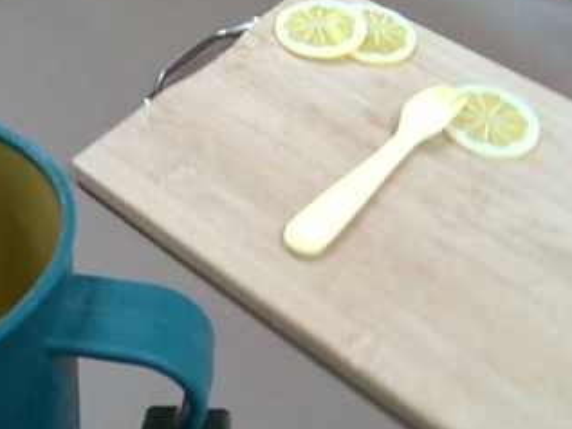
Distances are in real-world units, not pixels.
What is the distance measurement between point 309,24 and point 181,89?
0.102 metres

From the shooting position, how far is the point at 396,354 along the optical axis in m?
0.327

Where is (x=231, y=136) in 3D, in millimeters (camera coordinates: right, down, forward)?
(-32, -45, 400)

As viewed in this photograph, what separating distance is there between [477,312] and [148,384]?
16.1 centimetres

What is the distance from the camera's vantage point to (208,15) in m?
0.494

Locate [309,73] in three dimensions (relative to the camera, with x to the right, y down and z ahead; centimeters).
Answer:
(1.4, -8.9, 44.1)

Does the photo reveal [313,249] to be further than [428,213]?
No

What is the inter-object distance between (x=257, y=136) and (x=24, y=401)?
305mm

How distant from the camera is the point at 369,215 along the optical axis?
1.231ft

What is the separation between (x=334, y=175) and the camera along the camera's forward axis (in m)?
0.390

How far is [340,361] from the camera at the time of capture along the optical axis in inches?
12.84

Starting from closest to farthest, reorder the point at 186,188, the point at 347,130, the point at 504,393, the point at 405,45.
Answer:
the point at 504,393, the point at 186,188, the point at 347,130, the point at 405,45

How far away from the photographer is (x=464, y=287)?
0.354 metres

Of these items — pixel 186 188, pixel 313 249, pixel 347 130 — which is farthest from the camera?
pixel 347 130

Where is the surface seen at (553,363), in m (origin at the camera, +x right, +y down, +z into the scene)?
(0.123, 0.069, 0.333)

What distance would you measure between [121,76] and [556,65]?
0.938 feet

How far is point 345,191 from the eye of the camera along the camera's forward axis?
0.375 meters

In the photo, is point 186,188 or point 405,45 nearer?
point 186,188

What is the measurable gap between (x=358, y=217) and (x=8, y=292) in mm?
245

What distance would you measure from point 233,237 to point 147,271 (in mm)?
49

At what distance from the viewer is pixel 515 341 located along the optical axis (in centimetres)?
33.8

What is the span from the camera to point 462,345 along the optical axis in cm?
33.4

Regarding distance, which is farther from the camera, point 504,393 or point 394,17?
point 394,17
